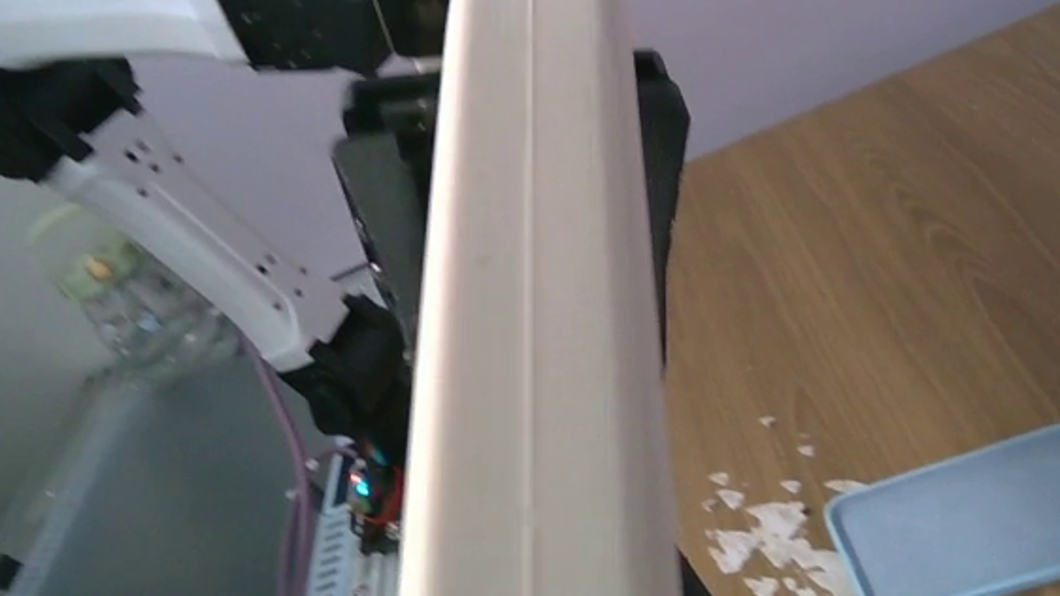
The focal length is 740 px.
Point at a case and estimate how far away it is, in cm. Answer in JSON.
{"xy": [1013, 515], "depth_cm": 38.8}
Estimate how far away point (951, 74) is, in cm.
68.6
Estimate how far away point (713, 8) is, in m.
0.73
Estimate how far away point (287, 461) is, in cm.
69.2
